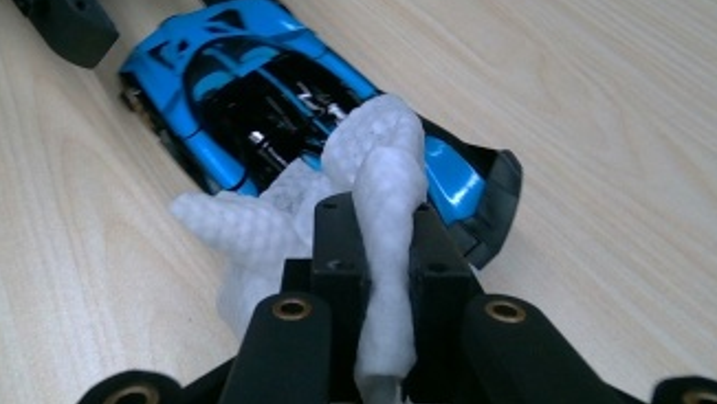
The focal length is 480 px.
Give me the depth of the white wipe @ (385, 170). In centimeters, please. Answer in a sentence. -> The white wipe @ (385, 170) has a depth from the camera of 9.0 cm.
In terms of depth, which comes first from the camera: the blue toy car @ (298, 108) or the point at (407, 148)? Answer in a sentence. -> Comparing how far the blue toy car @ (298, 108) and the point at (407, 148) are from the camera, the nearer is the point at (407, 148).
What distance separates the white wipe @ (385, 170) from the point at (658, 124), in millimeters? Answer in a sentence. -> As the crow flies, the white wipe @ (385, 170) to the point at (658, 124) is 153 mm.
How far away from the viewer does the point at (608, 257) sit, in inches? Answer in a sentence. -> The estimated depth of the point at (608, 257) from the camera is 6.3 in.
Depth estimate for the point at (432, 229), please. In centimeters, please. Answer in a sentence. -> The point at (432, 229) has a depth from the camera of 8.5 cm.
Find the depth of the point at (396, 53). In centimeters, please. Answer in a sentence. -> The z-distance from the camera to the point at (396, 53) is 20.5 cm.
